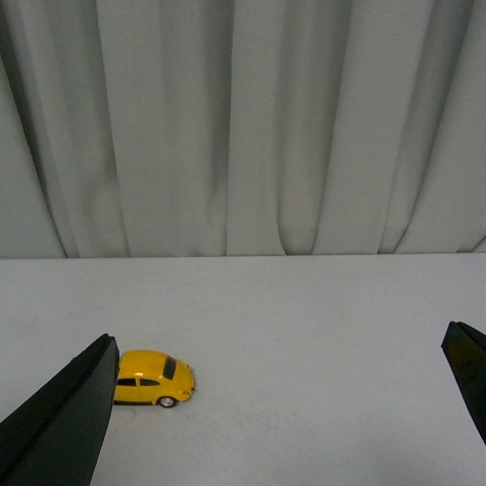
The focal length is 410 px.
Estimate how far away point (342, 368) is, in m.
0.431
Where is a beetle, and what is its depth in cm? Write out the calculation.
Pixel: (152, 376)
Edge pixels: (153, 404), (157, 351)
Size in pixels = √((157 − 153)² + (404 − 351)²) = 53 px
Physical size ≈ 4.9 cm
Distance from the camera = focal length × physical size ÷ size in pixels = 410 × 4.9 ÷ 53 = 37.9 cm
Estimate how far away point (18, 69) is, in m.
0.465
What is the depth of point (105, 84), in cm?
46.1
